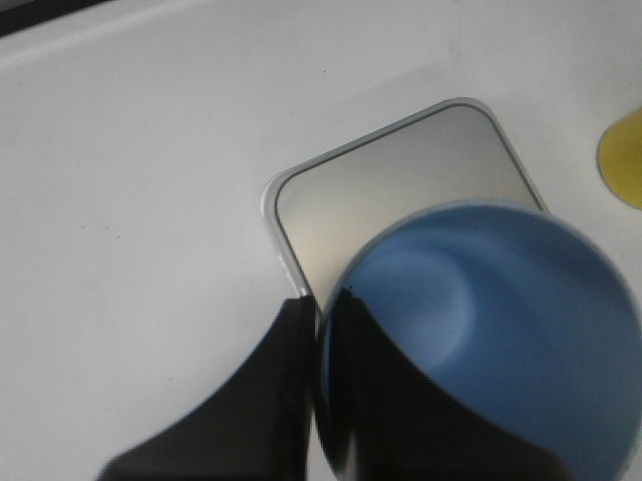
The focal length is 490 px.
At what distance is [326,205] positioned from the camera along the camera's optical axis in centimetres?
26.1

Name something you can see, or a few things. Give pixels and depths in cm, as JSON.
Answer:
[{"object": "grey platform", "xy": [401, 190], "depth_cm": 26.5}, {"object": "cup", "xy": [502, 300], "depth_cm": 17.0}]

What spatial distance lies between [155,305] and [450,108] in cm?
20.1

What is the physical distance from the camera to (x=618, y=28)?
338mm

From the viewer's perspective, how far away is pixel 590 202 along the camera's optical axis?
1.012 feet

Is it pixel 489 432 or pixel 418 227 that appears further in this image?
pixel 418 227

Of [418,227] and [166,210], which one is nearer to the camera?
[418,227]

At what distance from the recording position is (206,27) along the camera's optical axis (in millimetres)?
320

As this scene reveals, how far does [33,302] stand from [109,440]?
0.287 feet

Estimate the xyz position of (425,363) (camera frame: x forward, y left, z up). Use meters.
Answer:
(0.179, -0.038, -0.053)

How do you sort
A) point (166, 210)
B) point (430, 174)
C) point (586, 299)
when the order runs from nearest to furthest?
point (586, 299)
point (430, 174)
point (166, 210)

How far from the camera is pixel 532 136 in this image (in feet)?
1.039

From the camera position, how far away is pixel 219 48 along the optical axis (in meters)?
0.318

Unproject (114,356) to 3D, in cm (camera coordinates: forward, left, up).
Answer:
(27.5, 11.5, -7.7)

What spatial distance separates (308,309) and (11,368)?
0.767 feet

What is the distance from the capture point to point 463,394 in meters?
0.168

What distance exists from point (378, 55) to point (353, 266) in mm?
190

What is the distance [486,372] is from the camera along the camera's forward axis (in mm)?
167
